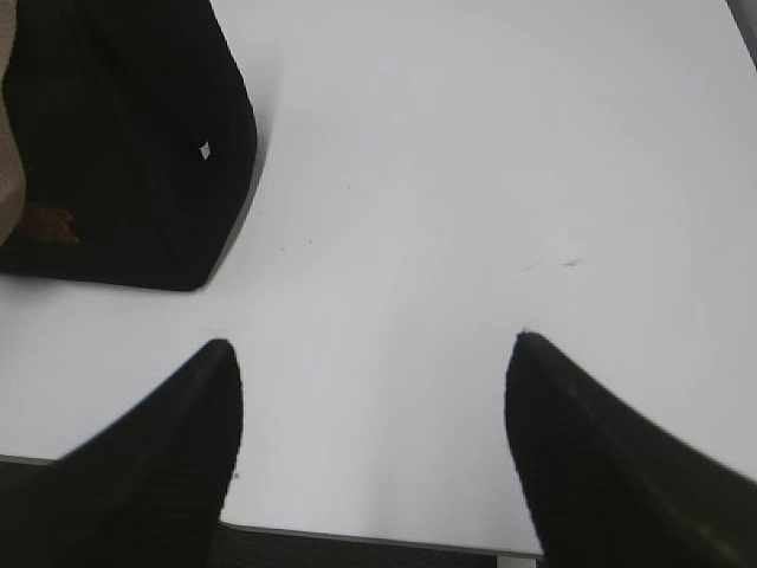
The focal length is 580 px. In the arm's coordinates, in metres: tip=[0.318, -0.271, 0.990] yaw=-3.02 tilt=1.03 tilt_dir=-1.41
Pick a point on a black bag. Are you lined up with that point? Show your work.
Black bag: at (130, 154)
Spot straight below the gripper: (394, 557)
Gap right in the image ≈ -0.131 m
Gap up in the image ≈ 0.176 m
Image right, in the arm's axes = (cos(yaw), sin(yaw)) = (cos(-3.02), sin(-3.02)) = (-0.993, -0.121)
Image up, in the arm's axes = (-sin(yaw), cos(yaw)) = (0.121, -0.993)
Move = gap right × image right + gap up × image up = -0.131 × (-0.993, -0.121) + 0.176 × (0.121, -0.993) = (0.151, -0.159) m
Target = tip + move = (0.318, -0.271) + (0.151, -0.159) = (0.469, -0.430) m
Length of the move = √(0.151² + (-0.159)²) = 0.219 m
Lined up (within 0.02 m)? 0.219 ≥ 0.02, so no
